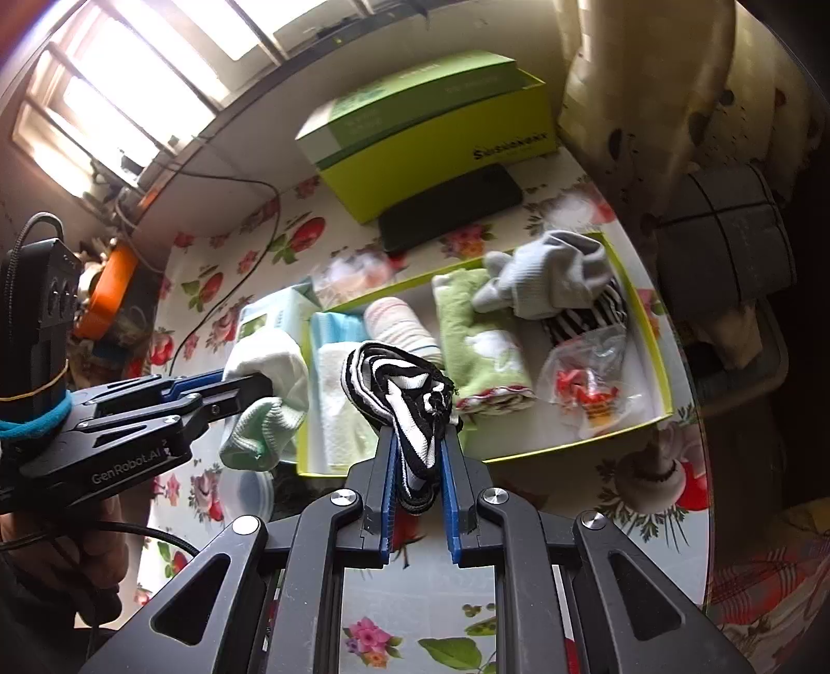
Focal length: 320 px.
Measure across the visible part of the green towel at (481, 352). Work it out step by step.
Real span ≈ 11.1 cm
Opposite edges: (459, 270), (498, 414)
Span in pixels = sqrt((498 - 459)^2 + (414 - 270)^2) = 149 px
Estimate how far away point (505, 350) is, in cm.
21.0
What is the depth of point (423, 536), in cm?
21.5
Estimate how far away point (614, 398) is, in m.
0.176
